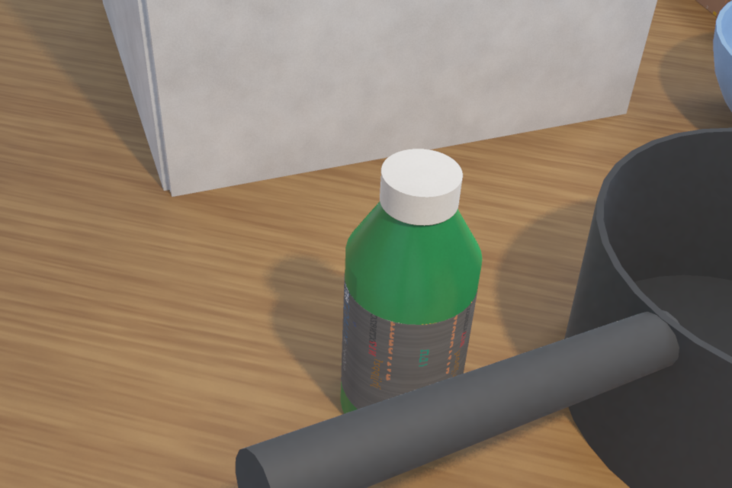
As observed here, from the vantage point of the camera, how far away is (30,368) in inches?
16.26

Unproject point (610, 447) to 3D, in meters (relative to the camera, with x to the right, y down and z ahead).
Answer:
(0.105, 0.087, 0.377)

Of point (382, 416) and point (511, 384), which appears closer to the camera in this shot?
point (382, 416)

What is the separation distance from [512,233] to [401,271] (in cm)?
19.0

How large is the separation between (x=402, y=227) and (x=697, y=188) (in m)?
0.191

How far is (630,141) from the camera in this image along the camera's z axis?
581mm

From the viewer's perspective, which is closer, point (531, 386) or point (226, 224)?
point (531, 386)

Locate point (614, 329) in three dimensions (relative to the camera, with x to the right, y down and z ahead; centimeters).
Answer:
(8.8, 3.0, 31.0)

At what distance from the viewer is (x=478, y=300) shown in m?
0.461

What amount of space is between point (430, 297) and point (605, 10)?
0.297 m

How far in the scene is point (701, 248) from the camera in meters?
0.465

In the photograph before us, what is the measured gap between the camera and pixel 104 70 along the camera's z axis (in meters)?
0.623

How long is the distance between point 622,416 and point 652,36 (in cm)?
42.7

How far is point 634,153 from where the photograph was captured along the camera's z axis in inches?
15.79

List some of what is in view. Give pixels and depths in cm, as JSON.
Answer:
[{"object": "bottle", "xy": [409, 283], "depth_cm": 32.8}]

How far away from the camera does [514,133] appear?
58.2 centimetres

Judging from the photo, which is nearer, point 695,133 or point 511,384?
point 511,384

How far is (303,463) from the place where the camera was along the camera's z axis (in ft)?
0.768
